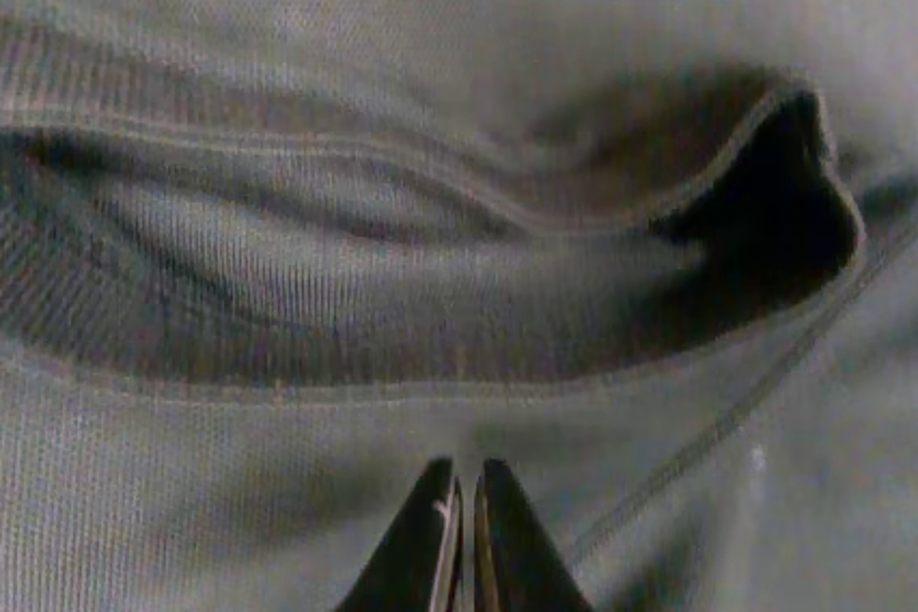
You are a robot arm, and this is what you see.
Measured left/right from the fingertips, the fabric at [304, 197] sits 0.027 m to the left.
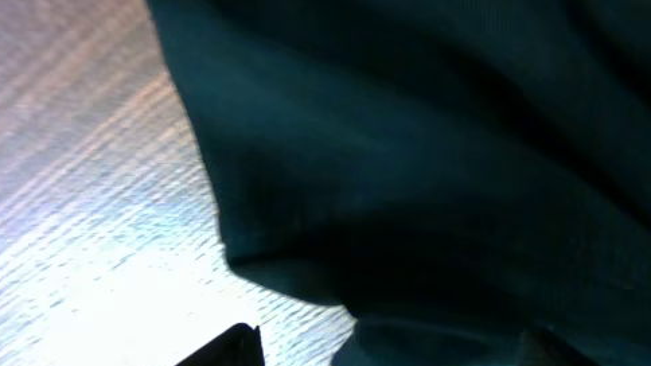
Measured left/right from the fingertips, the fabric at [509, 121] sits 0.033 m to the right.
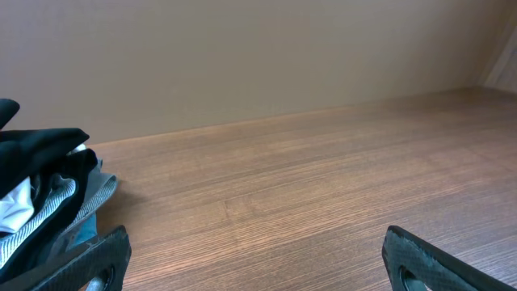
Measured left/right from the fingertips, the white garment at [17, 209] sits 0.216 m to the left.
